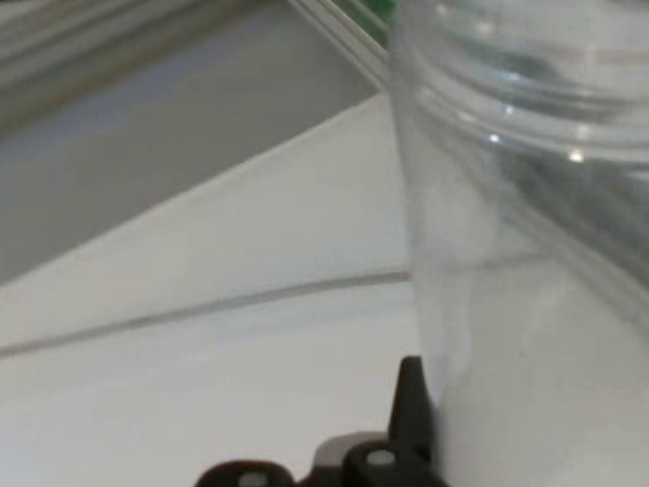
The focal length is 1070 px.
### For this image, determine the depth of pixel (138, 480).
Looks like 73.3 cm.

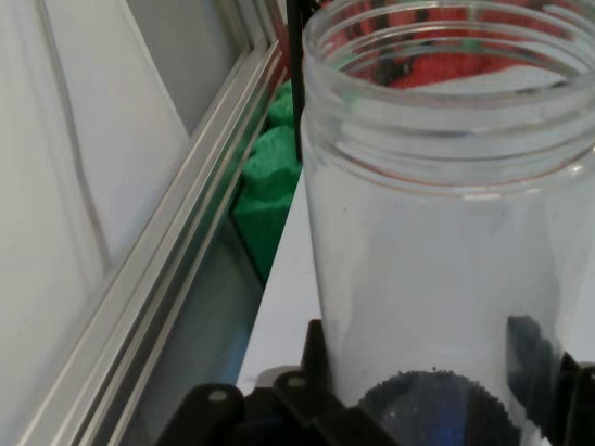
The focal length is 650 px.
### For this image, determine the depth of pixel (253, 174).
Looks like 80.5 cm.

